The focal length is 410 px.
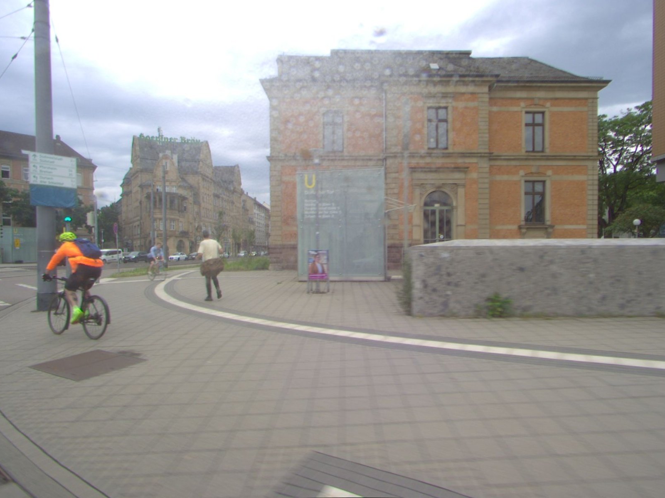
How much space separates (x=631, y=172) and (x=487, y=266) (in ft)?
170

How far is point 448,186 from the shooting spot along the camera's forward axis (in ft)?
78.1

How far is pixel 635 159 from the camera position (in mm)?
51178

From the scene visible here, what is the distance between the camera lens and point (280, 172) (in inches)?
975

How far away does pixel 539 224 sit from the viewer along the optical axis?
80.6 ft

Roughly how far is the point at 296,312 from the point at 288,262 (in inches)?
637

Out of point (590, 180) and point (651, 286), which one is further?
point (590, 180)

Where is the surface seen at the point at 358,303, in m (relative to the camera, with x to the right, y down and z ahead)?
(0.64, 1.27, 9.85)

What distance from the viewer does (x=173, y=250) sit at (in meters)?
80.1

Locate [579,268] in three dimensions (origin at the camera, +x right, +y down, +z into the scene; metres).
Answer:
(4.55, 0.35, 7.32)

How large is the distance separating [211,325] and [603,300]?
725cm

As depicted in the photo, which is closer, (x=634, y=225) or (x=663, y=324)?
(x=663, y=324)

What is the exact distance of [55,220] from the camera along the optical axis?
10696mm

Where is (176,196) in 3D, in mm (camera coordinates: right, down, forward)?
(-30196, -9756, 80792)

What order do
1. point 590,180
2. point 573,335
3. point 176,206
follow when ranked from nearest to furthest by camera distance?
1. point 573,335
2. point 590,180
3. point 176,206

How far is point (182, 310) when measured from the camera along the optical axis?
9439 mm

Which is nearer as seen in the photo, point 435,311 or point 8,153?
point 435,311

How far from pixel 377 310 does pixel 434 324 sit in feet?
6.26

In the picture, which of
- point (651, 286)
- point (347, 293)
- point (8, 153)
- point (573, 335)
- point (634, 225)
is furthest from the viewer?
point (8, 153)

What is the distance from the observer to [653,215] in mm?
30123

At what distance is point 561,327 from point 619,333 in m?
0.82

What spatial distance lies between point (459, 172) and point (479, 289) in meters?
17.4

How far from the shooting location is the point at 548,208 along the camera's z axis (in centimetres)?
2436
